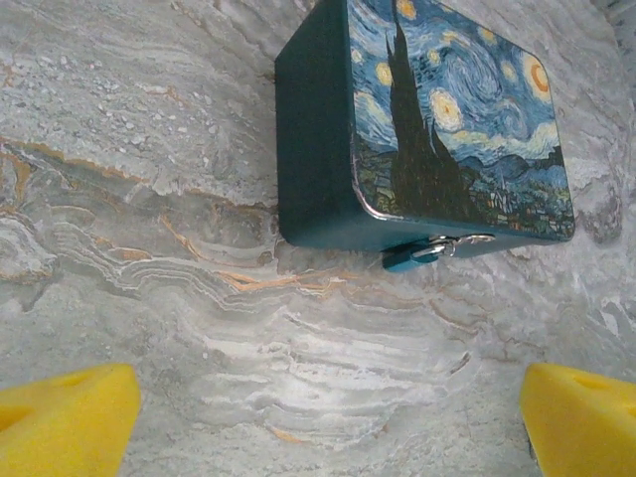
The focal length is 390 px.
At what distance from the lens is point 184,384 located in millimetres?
174

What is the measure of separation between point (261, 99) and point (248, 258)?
9.5cm

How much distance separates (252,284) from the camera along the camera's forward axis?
7.94 inches

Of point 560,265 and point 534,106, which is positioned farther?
point 560,265

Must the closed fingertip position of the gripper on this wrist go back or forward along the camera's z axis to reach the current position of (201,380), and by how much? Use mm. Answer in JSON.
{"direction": "forward", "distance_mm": 86}

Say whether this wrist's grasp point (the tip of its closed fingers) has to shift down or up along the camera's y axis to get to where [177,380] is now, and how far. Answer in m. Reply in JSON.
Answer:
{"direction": "down", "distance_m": 0.028}

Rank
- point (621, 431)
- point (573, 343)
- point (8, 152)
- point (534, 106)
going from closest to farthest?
1. point (621, 431)
2. point (8, 152)
3. point (534, 106)
4. point (573, 343)

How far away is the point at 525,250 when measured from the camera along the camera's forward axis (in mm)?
341

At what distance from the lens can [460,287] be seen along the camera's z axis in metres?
0.286

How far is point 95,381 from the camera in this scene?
0.079m

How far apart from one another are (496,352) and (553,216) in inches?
4.60

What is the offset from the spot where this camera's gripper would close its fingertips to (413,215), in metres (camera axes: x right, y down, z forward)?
(0.038, -0.045, 0.074)

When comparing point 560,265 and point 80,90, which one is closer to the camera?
point 80,90

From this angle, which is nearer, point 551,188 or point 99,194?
point 99,194

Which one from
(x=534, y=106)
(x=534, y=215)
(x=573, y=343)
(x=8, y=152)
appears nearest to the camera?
(x=8, y=152)

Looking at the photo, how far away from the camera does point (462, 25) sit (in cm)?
21.9

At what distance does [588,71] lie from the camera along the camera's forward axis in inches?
19.94

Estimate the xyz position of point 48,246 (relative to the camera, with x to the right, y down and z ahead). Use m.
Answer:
(-0.112, 0.003, 0.158)

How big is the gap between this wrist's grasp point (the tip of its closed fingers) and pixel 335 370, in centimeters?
12.9

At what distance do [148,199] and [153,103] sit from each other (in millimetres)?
50

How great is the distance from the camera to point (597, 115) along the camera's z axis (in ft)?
1.614

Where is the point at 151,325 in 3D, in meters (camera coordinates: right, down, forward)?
(-0.076, 0.038, 0.172)

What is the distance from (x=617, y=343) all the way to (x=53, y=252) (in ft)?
1.597

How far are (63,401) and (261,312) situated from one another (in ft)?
0.432

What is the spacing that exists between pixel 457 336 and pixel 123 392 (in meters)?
0.235

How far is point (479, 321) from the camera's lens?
0.948ft

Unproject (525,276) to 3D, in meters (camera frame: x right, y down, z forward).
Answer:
(0.174, 0.032, 0.332)
